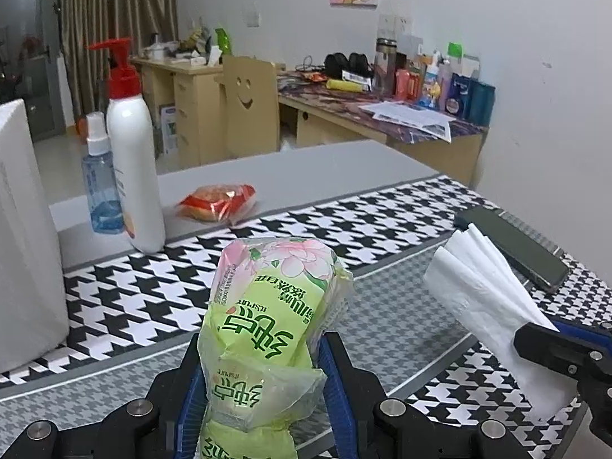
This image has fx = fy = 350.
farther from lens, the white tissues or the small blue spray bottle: The small blue spray bottle
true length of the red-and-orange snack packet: 80 millimeters
